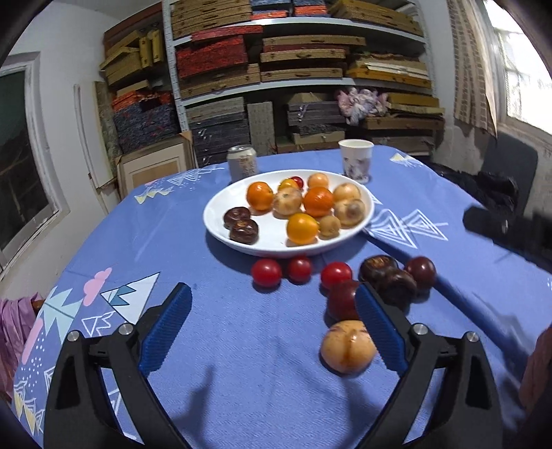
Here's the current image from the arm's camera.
Which of point column 442, row 292 and point column 276, row 409 is the camera farther from?
point column 442, row 292
Is point column 245, row 70 set back farther from the camera than point column 248, row 166? True or false?
True
Point column 346, row 104 further away than point column 282, row 240? True or false?
True
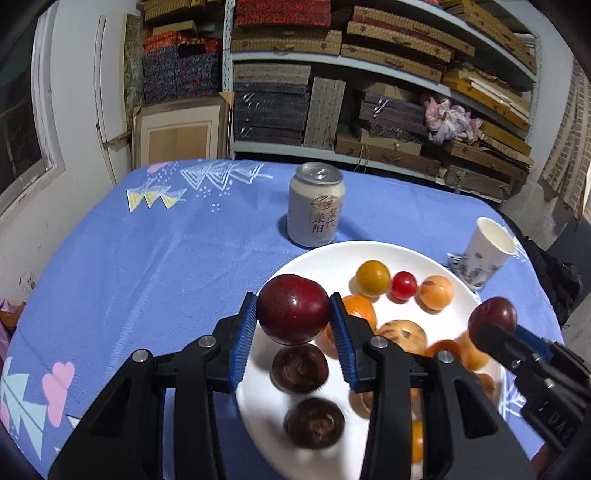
Which of point column 249, row 92 and point column 244, row 236 is the camera farther from?
point column 249, row 92
Is point column 156, row 349 set back farther from the camera than point column 373, row 367? True or false?
True
Point column 341, row 247 further away than point column 394, row 231? True or false?
False
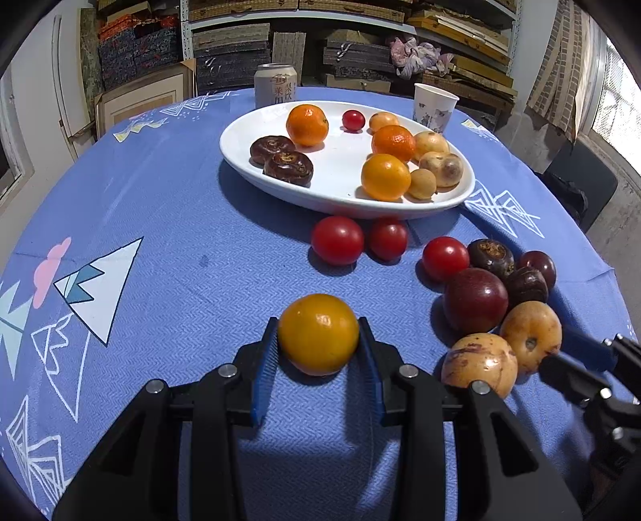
Which of point column 482, row 285 and point column 389, row 274 is the camera farther from?
point column 389, row 274
Is point column 228, row 467 set back farther from the camera than point column 377, row 356? True or false?
False
Point column 168, row 87 further away than point column 365, row 347? True or false?
True
